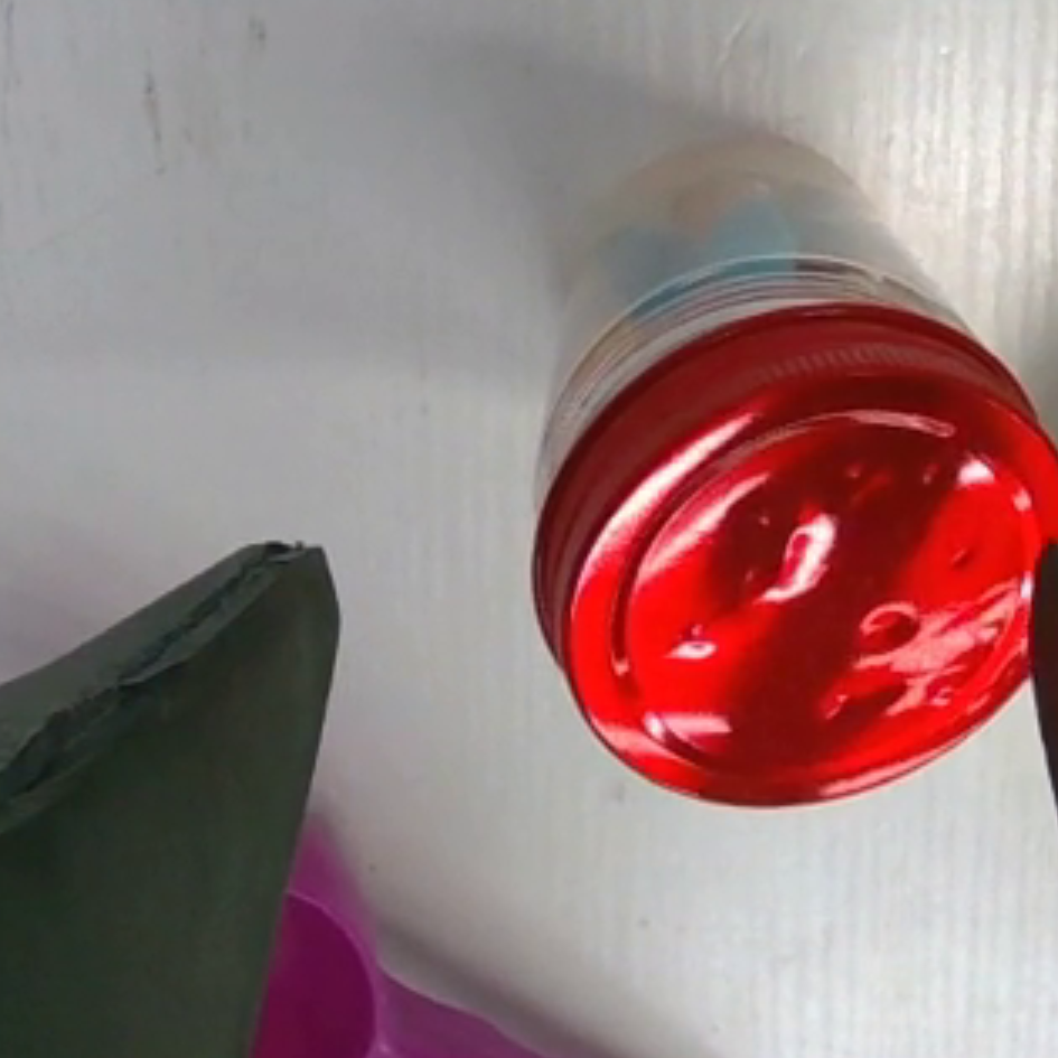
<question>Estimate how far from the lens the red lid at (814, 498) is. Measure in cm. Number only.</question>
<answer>16.5</answer>
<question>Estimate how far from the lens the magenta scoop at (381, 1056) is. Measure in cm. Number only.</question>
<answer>29.2</answer>
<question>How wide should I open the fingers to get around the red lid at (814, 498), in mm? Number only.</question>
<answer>62</answer>
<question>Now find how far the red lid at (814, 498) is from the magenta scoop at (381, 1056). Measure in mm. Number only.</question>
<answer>192</answer>
